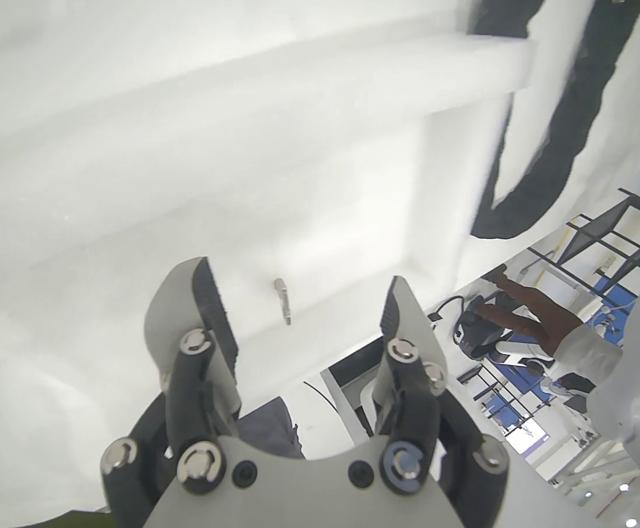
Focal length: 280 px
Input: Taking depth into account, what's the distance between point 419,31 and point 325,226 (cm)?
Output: They're about 10.4 cm apart.
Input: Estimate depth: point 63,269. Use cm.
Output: 10.6 cm from the camera.
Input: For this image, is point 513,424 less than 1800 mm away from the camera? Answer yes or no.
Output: no
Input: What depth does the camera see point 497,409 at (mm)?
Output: Close to 3668 mm.
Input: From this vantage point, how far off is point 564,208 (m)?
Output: About 0.368 m.
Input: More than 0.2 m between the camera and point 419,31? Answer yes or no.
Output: no
